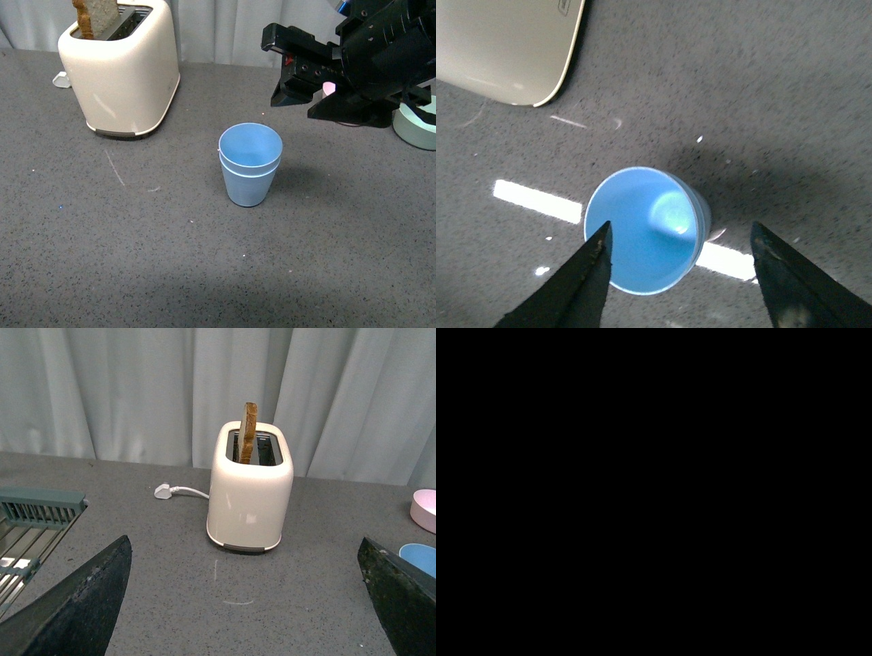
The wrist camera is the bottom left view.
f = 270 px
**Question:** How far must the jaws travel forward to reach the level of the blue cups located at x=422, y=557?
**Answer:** 222 mm

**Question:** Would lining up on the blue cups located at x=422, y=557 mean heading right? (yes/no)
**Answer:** Yes

